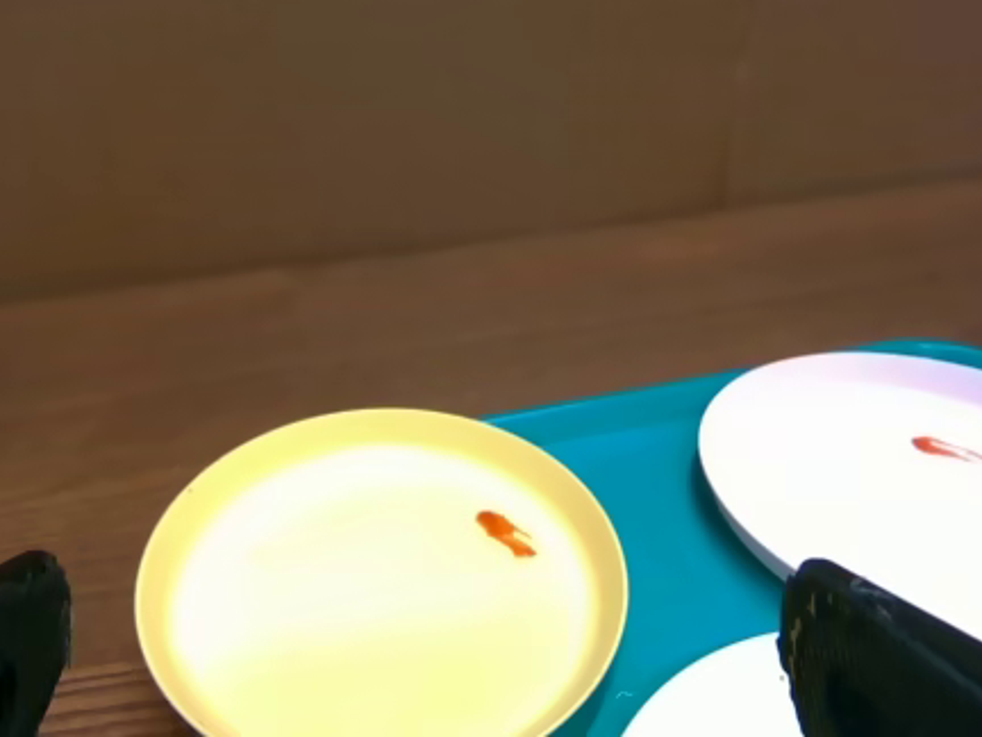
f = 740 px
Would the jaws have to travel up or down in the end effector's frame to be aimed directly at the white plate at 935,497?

In the gripper frame, the vertical direction toward the white plate at 935,497 is down.

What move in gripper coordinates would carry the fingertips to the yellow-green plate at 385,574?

Go 16 mm to the left, 154 mm down and 161 mm forward.

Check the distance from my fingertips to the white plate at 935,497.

317 mm, roughly.

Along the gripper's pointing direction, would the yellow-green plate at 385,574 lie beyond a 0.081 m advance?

yes

